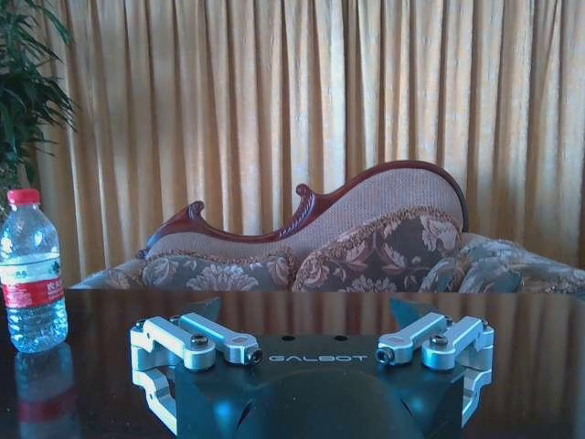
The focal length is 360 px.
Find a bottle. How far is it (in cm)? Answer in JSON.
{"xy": [32, 274], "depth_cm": 43.8}
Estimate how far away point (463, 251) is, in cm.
147.0
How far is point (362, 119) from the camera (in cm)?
228.0
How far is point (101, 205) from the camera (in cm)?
245.4
